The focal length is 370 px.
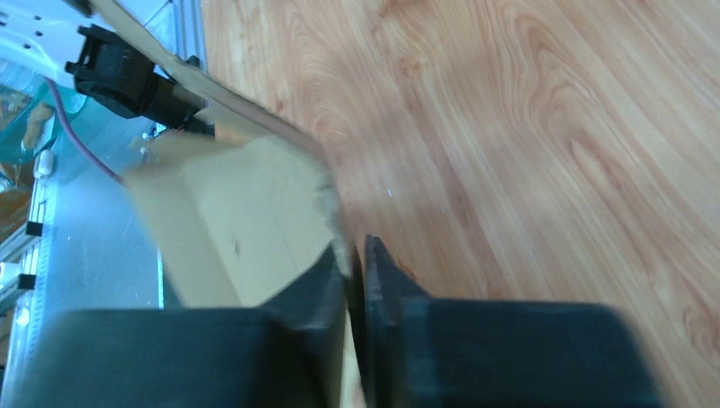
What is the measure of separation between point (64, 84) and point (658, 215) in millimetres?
567

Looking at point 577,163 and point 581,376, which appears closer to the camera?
point 581,376

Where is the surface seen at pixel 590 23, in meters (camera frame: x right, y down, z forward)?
(0.178, -0.136, 0.275)

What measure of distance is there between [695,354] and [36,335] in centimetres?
86.2

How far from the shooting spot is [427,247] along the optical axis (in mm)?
298

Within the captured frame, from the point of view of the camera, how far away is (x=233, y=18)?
557mm

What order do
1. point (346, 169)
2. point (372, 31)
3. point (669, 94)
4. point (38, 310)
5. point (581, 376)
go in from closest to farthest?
point (581, 376) < point (669, 94) < point (346, 169) < point (372, 31) < point (38, 310)

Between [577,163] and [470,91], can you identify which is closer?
[577,163]

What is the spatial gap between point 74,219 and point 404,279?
0.775 metres

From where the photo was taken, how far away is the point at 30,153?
0.862m

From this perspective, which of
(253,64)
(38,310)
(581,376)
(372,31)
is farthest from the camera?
(38,310)

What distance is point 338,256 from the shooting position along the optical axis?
117 mm

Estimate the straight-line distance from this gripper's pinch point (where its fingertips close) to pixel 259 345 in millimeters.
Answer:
111

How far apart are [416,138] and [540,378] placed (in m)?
0.311

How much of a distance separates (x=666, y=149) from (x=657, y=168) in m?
0.014

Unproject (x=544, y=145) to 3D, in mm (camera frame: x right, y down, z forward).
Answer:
(140, -42, 270)

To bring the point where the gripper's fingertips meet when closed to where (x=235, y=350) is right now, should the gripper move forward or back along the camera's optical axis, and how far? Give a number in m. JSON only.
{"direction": "back", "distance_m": 0.116}

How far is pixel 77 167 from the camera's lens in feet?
2.354

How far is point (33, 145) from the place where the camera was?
0.849 meters

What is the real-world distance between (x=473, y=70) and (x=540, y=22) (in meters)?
0.062

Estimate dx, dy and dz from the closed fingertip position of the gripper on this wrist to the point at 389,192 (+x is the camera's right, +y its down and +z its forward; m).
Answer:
(0.036, -0.027, 0.181)

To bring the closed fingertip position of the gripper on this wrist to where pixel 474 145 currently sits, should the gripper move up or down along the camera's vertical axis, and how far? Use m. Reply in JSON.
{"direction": "up", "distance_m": 0.064}

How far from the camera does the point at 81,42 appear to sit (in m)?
0.402

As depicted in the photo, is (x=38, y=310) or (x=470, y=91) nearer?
(x=470, y=91)

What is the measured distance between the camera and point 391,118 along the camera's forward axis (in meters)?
0.350

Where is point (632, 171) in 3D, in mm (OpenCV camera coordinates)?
(181, -20, 237)

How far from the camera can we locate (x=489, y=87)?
12.00 inches
